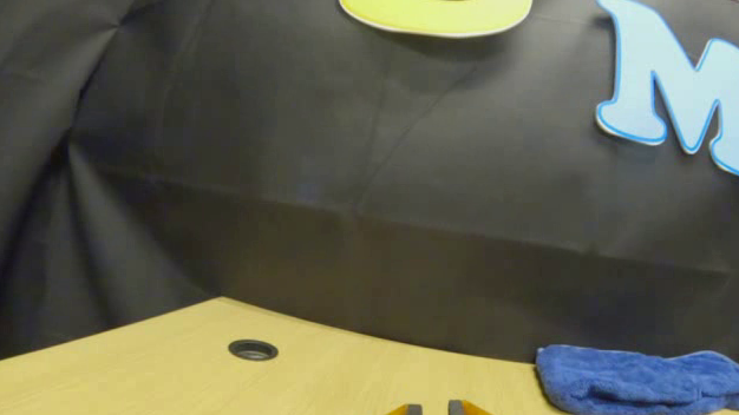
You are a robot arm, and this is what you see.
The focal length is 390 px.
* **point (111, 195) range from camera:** 584 millimeters
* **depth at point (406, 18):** 497 millimeters
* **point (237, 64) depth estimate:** 545 millimeters
